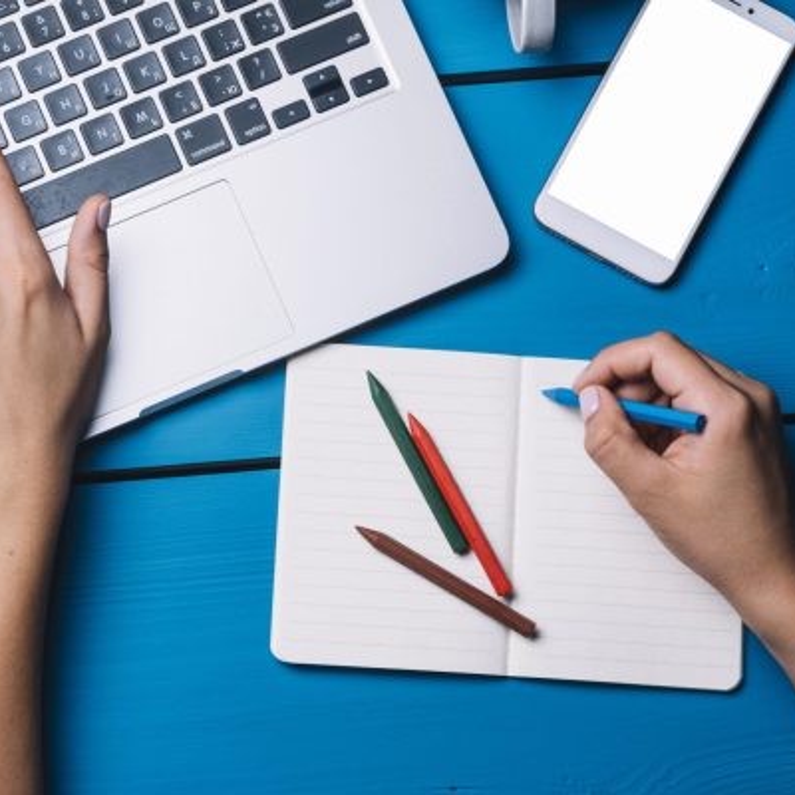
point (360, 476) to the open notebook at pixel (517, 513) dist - 7.3 cm
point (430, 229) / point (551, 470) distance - 12.2 cm
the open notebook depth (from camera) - 82.9 cm
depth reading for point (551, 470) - 83.1 cm
